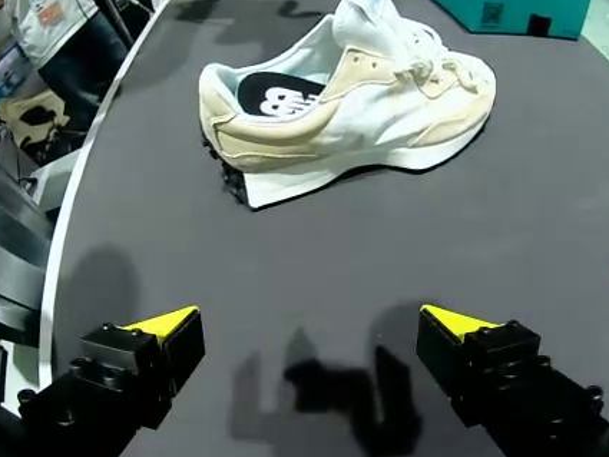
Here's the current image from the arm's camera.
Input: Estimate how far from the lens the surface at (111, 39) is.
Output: 88.1 centimeters.
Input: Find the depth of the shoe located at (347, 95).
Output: 19.3 centimeters.
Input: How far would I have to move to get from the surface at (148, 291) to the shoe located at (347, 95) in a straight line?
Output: 24.0 centimeters.
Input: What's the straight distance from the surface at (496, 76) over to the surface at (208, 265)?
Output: 41.2 centimeters.
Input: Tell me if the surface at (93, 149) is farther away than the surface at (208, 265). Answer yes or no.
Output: Yes.
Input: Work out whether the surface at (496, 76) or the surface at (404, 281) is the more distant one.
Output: The surface at (496, 76).
